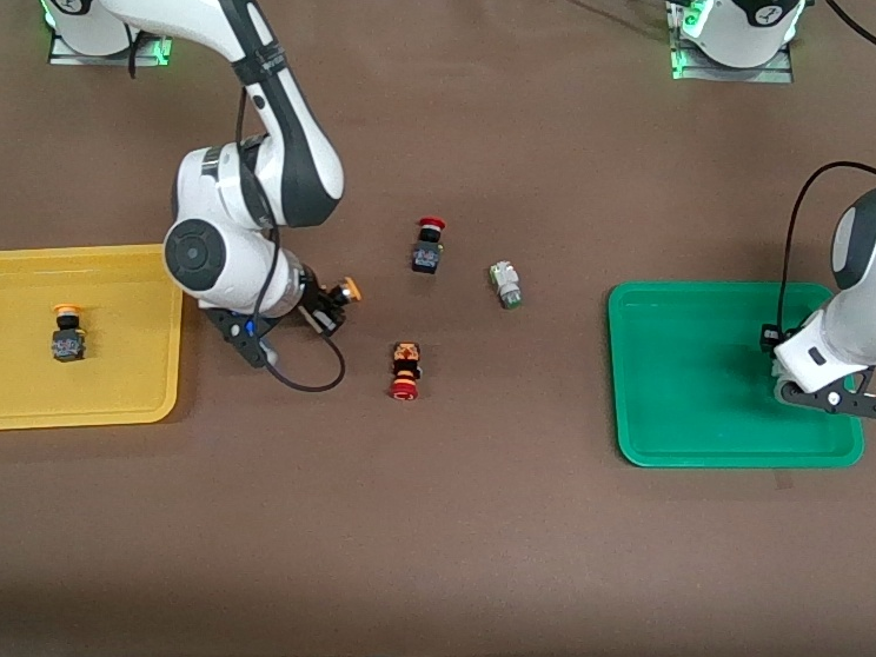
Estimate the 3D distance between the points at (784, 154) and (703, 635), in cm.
72.5
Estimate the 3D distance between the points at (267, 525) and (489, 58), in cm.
80.4
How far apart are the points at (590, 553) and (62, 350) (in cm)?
77.5
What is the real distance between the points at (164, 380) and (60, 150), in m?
0.434
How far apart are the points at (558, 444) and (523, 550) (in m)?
0.150
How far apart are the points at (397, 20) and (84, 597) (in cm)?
98.2
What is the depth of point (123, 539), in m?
1.012
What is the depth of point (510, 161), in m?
1.193
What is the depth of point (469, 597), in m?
0.993
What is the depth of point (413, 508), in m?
1.029
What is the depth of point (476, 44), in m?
1.253
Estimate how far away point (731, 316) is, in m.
1.111
